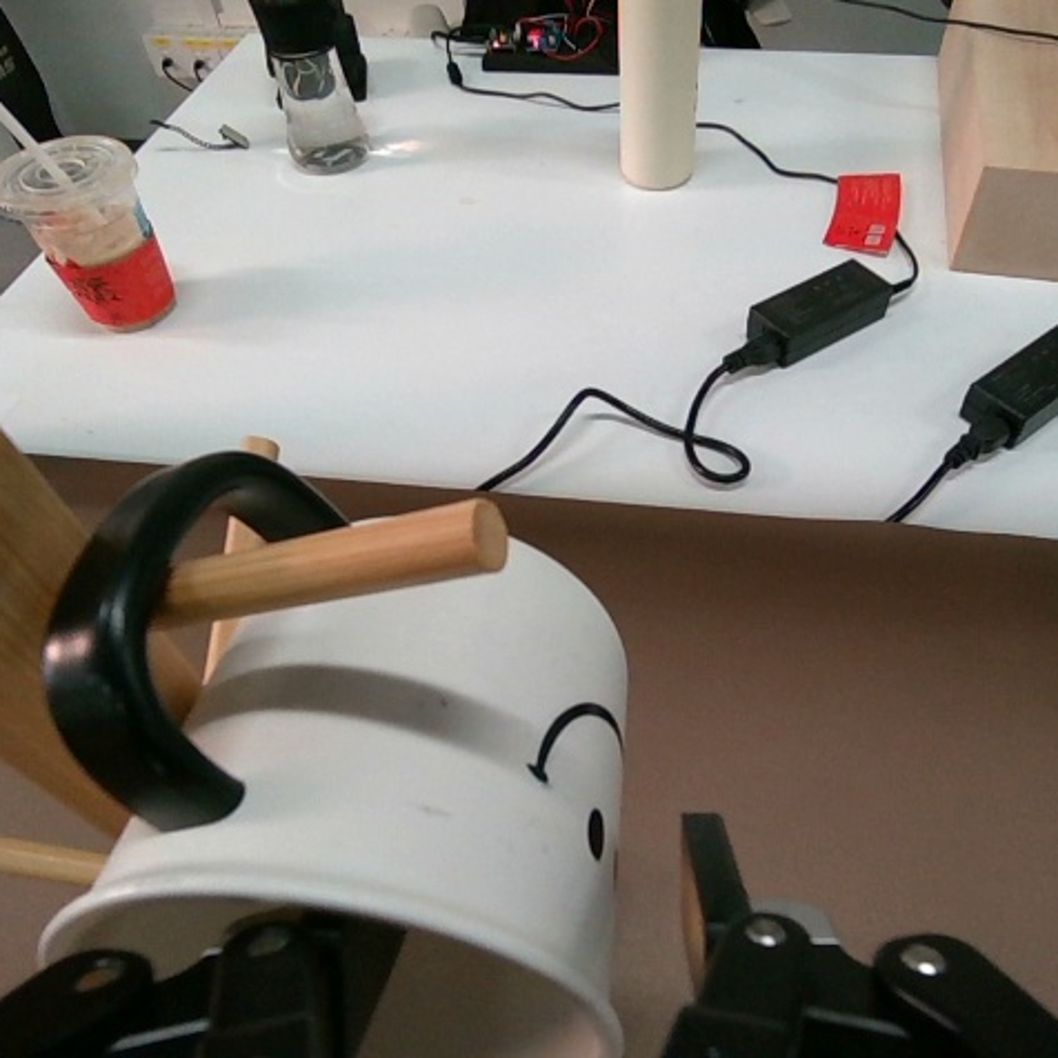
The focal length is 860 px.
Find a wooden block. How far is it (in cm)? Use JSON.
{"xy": [1014, 125], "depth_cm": 67.5}
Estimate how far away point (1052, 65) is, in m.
0.74
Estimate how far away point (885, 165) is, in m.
0.81
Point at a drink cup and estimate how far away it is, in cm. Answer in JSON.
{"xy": [94, 238], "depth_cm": 61.7}
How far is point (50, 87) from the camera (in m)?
1.95
